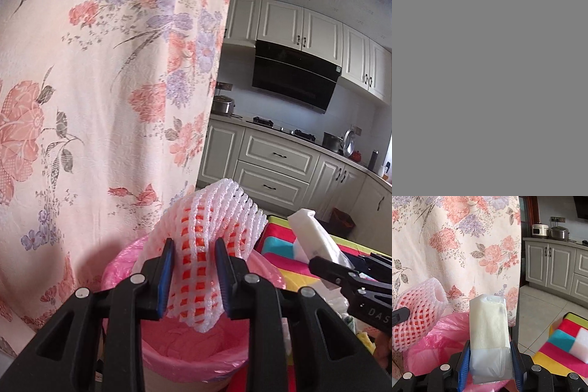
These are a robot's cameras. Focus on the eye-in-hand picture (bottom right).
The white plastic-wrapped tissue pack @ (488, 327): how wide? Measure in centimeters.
It's about 3.5 centimeters across.
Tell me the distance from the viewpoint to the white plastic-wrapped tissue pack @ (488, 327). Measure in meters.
About 0.112 meters.
